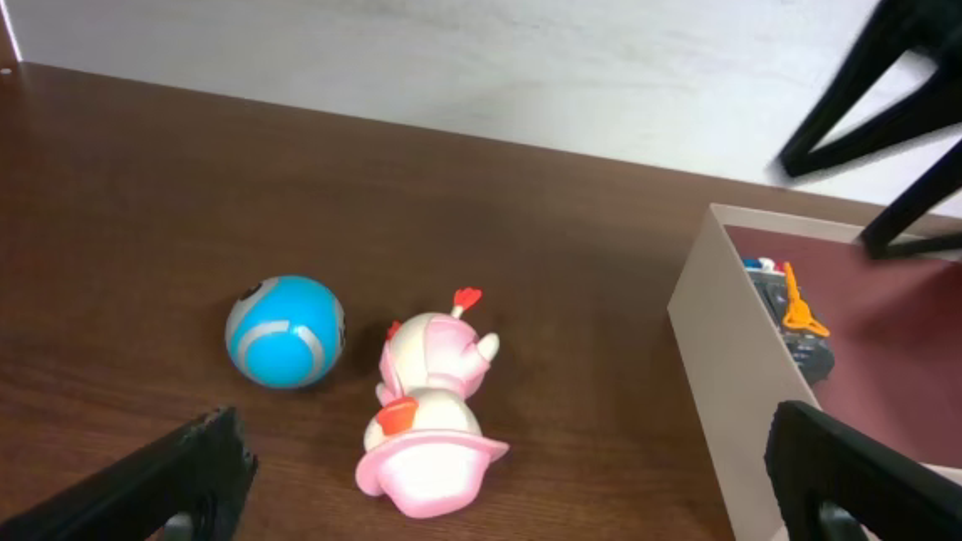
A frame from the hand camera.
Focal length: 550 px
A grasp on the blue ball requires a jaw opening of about 0.056 metres.
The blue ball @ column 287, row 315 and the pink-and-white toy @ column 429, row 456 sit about 0.101 metres from each other.
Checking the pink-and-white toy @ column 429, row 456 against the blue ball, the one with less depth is the pink-and-white toy.
